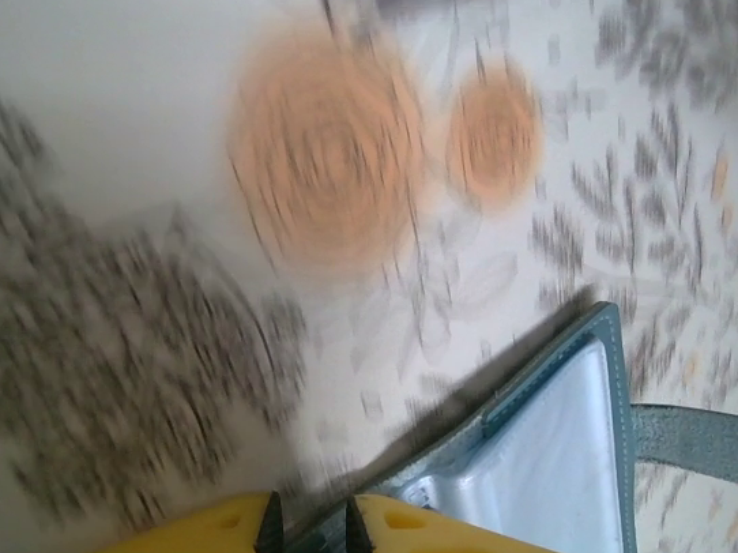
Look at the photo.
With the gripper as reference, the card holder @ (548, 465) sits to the right.
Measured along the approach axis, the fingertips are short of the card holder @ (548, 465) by 3.2 cm.
